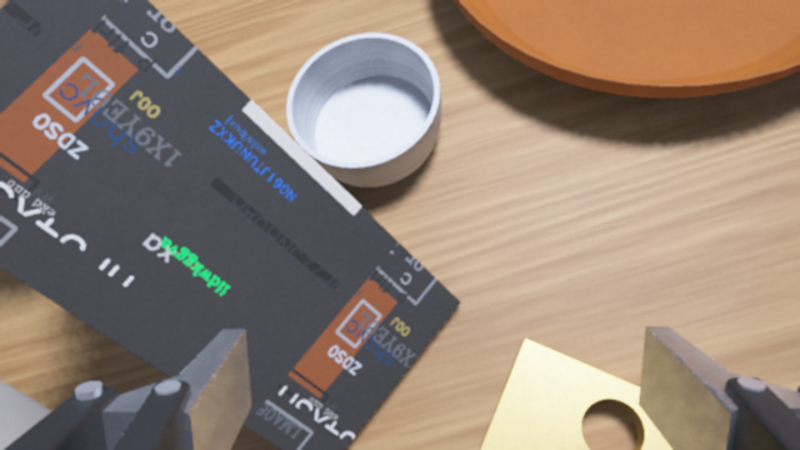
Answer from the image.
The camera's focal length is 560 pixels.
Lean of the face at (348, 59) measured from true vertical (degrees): 4°
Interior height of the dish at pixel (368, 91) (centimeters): 2.5 cm
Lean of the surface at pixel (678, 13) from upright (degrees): 90°
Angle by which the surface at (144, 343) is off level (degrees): 46°
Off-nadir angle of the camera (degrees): 23°
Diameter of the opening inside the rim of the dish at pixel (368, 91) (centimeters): 6.4 cm
